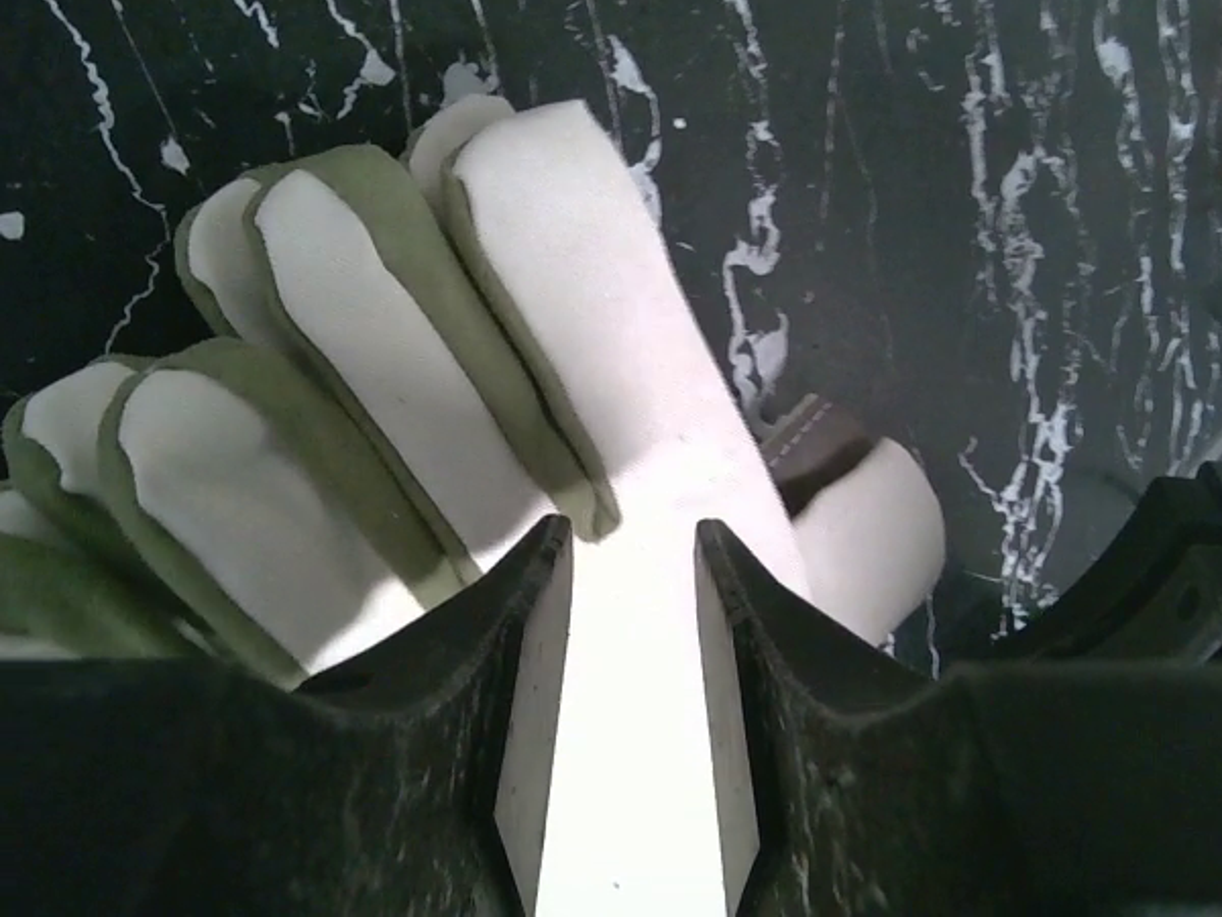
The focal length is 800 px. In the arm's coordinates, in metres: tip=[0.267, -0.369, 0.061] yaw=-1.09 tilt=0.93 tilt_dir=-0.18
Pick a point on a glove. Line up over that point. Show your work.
Glove: at (459, 355)
Spot straight below the gripper: (507, 486)
Error right in the image ≈ -0.028 m
Error up in the image ≈ 0.034 m
Image right, in the arm's axes = (cos(yaw), sin(yaw)) = (cos(-1.09), sin(-1.09)) = (0.462, -0.887)
Image up, in the arm's axes = (-sin(yaw), cos(yaw)) = (0.887, 0.462)
Move = error right × image right + error up × image up = -0.028 × (0.462, -0.887) + 0.034 × (0.887, 0.462) = (0.017, 0.041) m
Target = tip + move = (0.267, -0.369) + (0.017, 0.041) = (0.284, -0.328) m
Length of the move = √(0.017² + 0.041²) = 0.044 m
Lined up already (within 0.02 m)? 0.044 ≥ 0.02, so no
